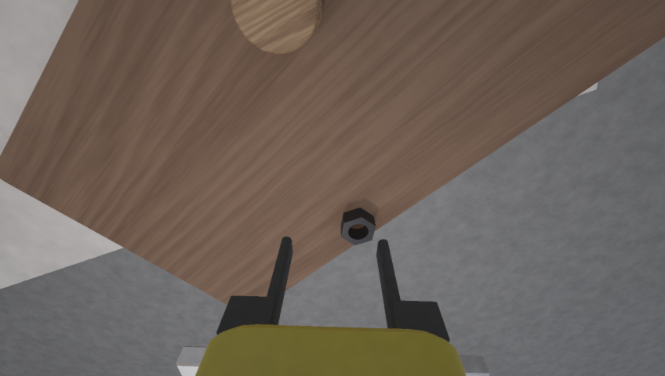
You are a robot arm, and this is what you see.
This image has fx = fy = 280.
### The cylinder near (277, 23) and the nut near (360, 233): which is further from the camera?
the nut

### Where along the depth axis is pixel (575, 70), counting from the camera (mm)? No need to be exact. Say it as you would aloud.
two hundred sixty millimetres

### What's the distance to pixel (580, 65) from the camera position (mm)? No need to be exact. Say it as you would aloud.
two hundred fifty-eight millimetres

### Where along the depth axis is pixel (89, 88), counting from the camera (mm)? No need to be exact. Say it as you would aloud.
two hundred sixty-five millimetres

